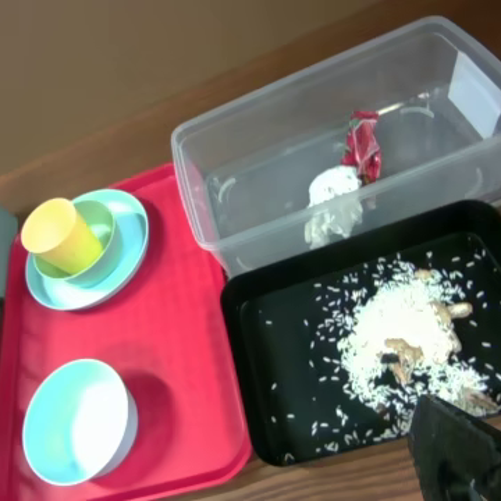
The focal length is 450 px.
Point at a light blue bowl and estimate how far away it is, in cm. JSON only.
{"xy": [81, 418], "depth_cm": 48.5}
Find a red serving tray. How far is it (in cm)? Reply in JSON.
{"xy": [152, 331], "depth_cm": 51.3}
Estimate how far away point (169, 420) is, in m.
0.453
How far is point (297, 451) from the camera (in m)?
0.397
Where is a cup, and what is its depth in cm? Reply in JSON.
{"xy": [60, 241], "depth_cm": 51.4}
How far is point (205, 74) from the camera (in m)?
0.715
